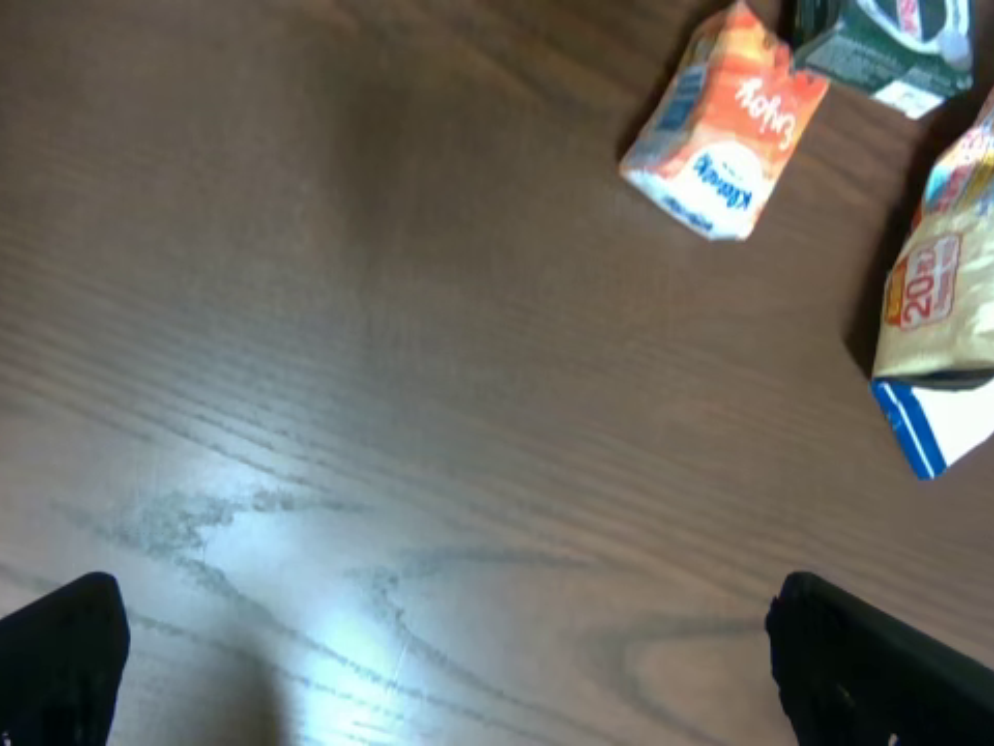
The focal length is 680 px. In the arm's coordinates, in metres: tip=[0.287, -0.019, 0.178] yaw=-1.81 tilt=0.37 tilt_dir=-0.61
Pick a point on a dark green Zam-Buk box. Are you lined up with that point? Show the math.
Dark green Zam-Buk box: at (881, 44)
Spot straight below the gripper: (376, 403)
Error right in the image ≈ 0.177 m
Error up in the image ≈ 0.137 m
Image right, in the arm's axes = (cos(yaw), sin(yaw)) = (cos(-1.81), sin(-1.81)) = (-0.237, -0.972)
Image up, in the arm's axes = (-sin(yaw), cos(yaw)) = (0.972, -0.237)
Move = error right · image right + error up · image up = 0.177 · (-0.237, -0.972) + 0.137 · (0.972, -0.237) = (0.091, -0.205) m
Goal = tip + move = (0.287, -0.019) + (0.091, -0.205) = (0.378, -0.224) m
Distance to move = √(0.091² + (-0.205)²) = 0.224 m
Lined up (within 0.02 m)? 0.224 ≥ 0.02, so no
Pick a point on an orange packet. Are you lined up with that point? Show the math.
Orange packet: at (707, 158)
Spot straight below the gripper: (376, 403)
Error right in the image ≈ 0.117 m
Error up in the image ≈ 0.097 m
Image right, in the arm's axes = (cos(yaw), sin(yaw)) = (cos(-1.81), sin(-1.81)) = (-0.237, -0.972)
Image up, in the arm's axes = (-sin(yaw), cos(yaw)) = (0.972, -0.237)
Move = error right · image right + error up · image up = 0.117 · (-0.237, -0.972) + 0.097 · (0.972, -0.237) = (0.067, -0.137) m
Goal = tip + move = (0.287, -0.019) + (0.067, -0.137) = (0.354, -0.156) m
Distance to move = √(0.067² + (-0.137)²) = 0.153 m
Lined up (within 0.02 m)? 0.153 ≥ 0.02, so no
